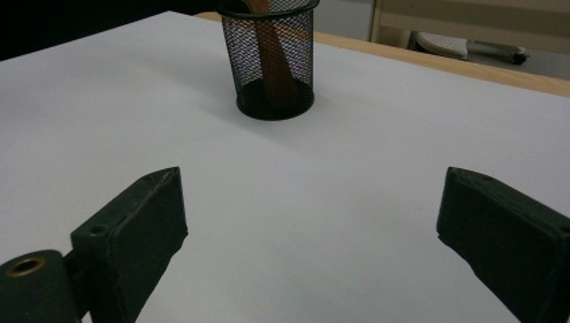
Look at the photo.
Of the two, the spot at pixel (x=248, y=183) and the spot at pixel (x=471, y=191), which is closest to the camera?
Answer: The spot at pixel (x=471, y=191).
Of the two, the spot at pixel (x=527, y=147) and the spot at pixel (x=284, y=222), which is closest to the camera?
Answer: The spot at pixel (x=284, y=222).
Of the two, the brush handle at (x=272, y=57) and the spot at pixel (x=500, y=205), which is closest to the camera?
Answer: The spot at pixel (x=500, y=205).
Of the two, the spot at pixel (x=417, y=76) and the spot at pixel (x=293, y=168), which is closest to the camera?
Answer: The spot at pixel (x=293, y=168).
What distance is there between the spot at pixel (x=471, y=191) and the brush handle at (x=272, y=57) in meters?
Answer: ~0.203 m.
How far would I have to move to get from the spot at pixel (x=293, y=168) to the spot at pixel (x=500, y=205) in a straight line in meters?
Answer: ~0.170 m.
Estimate how far the spot at pixel (x=527, y=147) lies from the spot at pixel (x=284, y=222) in the physical scene. (Unit: meters)
Answer: ~0.213 m.
